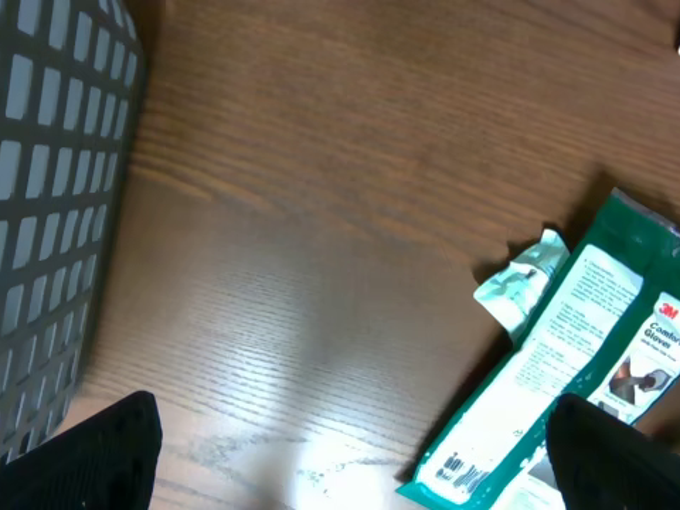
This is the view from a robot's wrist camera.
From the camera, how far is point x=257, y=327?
386 millimetres
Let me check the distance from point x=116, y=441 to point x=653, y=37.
441 millimetres
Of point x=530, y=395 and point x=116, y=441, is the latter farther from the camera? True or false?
False
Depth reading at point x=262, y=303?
383 millimetres
